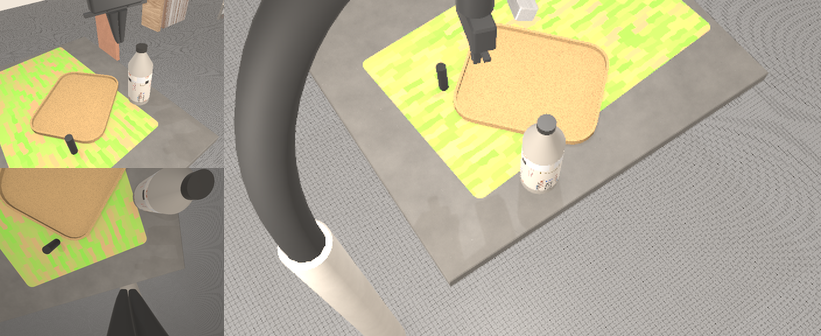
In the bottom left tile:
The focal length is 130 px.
Please report the distance between the lens and the bottle at 172,189. Answer: 16.8 cm
quick q: point 30,264 under 70 cm from the cam? Answer: yes
Estimate the extra distance from the camera to point 31,293 compared with point 22,234. Answer: 6.3 cm
i need the depth for point 198,259 Answer: 136.3 cm
Range to the tray at 59,196? Answer: 31.1 cm
